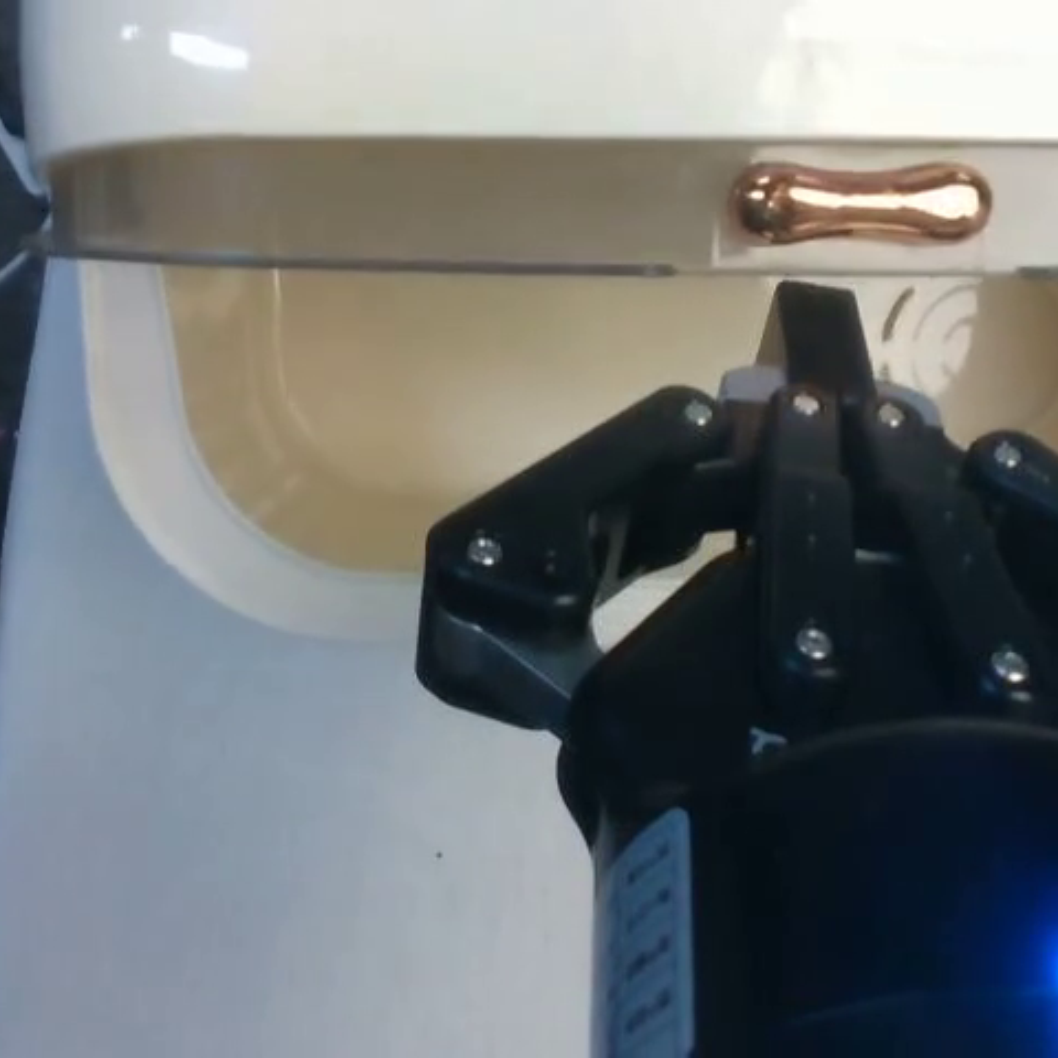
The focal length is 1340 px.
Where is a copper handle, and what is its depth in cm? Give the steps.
Position in the image: (860, 201)
Edge pixels: (728, 203), (990, 203)
Span in the image = 990 - 728 = 262 px
True span ≈ 4.5 cm
Distance = focal length × true span / span in the image = 1340 × 4.5 / 262 = 23.0 cm
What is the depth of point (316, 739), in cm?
53.3
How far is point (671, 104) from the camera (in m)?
0.23
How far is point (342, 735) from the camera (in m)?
0.53
